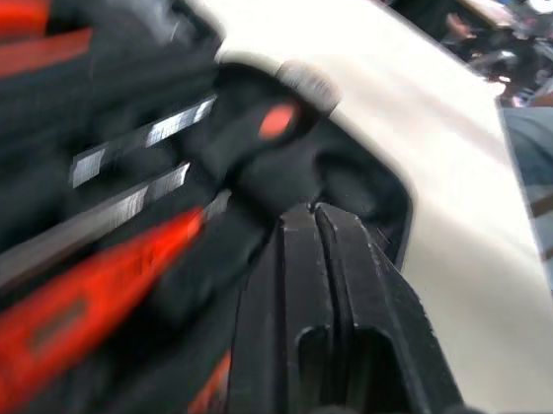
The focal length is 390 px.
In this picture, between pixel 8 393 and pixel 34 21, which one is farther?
pixel 34 21

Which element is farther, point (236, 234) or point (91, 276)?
point (236, 234)

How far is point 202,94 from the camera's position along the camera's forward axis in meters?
0.189

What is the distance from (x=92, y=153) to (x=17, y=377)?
0.250 feet

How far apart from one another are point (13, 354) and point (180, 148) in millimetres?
93

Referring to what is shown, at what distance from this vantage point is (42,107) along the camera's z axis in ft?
0.433

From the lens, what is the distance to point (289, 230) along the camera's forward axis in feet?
0.248

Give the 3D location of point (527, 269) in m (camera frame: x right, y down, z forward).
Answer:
(0.189, 0.047, 0.289)

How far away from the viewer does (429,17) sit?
0.835 meters

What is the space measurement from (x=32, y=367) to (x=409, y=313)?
0.302 ft

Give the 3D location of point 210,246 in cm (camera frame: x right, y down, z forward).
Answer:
(-2.5, 1.5, 14.8)

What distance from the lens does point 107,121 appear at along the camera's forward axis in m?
0.146

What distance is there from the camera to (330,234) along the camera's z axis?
0.247 ft

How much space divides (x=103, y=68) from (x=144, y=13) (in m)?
0.059

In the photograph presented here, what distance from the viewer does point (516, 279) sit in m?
0.272

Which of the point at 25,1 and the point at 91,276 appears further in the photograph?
the point at 25,1

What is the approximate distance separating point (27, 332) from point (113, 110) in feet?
0.276

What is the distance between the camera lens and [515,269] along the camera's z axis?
28.0 cm

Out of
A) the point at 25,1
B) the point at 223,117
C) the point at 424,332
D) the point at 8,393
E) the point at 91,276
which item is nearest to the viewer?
the point at 424,332

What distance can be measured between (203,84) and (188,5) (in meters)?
0.060

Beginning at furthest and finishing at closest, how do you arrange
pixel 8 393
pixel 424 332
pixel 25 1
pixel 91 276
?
pixel 25 1 > pixel 91 276 > pixel 8 393 > pixel 424 332

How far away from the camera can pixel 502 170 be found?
0.392m

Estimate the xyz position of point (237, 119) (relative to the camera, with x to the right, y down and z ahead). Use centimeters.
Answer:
(-2.0, -4.5, 19.9)
